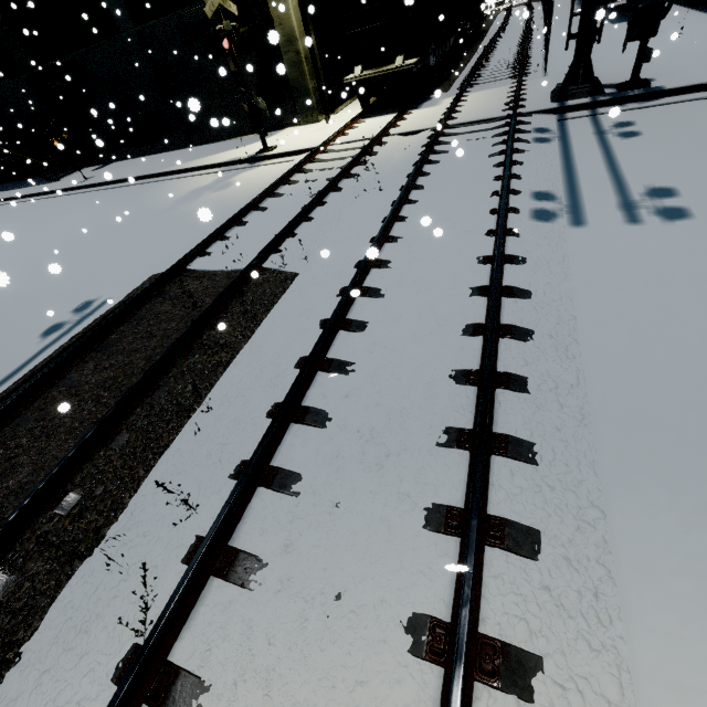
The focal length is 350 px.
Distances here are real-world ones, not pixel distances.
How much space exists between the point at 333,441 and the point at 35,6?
27.2 meters

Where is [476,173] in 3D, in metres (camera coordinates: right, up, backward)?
(2.80, 4.09, -8.05)

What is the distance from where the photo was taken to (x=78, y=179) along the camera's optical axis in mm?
20234

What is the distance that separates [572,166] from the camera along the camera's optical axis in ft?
25.2

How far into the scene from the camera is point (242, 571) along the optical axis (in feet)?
9.63

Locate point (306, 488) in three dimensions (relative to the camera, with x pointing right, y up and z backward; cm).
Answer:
(-45, -129, -338)

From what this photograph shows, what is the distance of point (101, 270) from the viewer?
374 inches

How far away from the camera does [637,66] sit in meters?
9.44

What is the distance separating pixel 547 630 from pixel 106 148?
1158 inches

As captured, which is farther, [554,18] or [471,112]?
[554,18]

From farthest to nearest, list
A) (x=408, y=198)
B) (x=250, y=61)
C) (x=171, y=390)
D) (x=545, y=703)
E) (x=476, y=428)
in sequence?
(x=250, y=61) > (x=408, y=198) > (x=171, y=390) > (x=476, y=428) > (x=545, y=703)

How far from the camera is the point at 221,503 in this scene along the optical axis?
3447 mm

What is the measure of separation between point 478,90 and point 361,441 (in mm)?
16076

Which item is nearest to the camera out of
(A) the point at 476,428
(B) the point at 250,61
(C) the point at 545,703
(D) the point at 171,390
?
(C) the point at 545,703

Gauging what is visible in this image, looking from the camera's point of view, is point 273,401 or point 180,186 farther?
point 180,186

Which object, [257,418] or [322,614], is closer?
[322,614]

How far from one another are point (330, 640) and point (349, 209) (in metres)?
8.21

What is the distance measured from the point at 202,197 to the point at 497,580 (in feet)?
45.6

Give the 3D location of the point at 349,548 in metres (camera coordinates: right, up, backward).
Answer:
(-0.03, -1.61, -2.91)

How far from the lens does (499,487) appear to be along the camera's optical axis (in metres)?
2.99

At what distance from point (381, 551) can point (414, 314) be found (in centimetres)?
307

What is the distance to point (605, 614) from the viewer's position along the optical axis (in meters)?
2.34

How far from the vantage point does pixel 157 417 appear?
468cm
